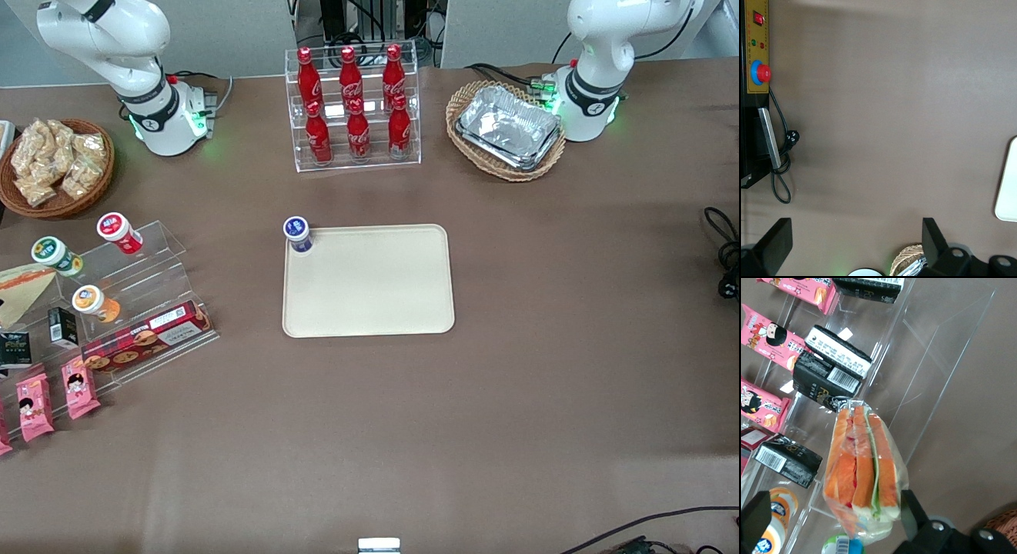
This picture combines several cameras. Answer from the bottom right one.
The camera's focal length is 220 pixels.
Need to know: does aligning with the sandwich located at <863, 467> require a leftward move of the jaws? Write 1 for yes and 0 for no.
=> 0
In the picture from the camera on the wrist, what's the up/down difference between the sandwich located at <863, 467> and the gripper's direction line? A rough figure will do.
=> up by 2 centimetres
